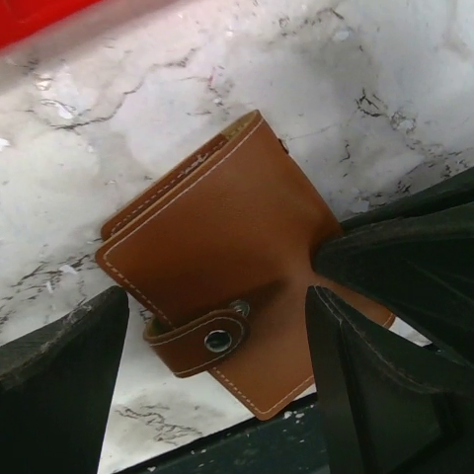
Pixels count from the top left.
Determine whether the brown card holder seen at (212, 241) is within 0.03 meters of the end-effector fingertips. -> Yes
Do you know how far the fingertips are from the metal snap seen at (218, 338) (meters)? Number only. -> 0.019
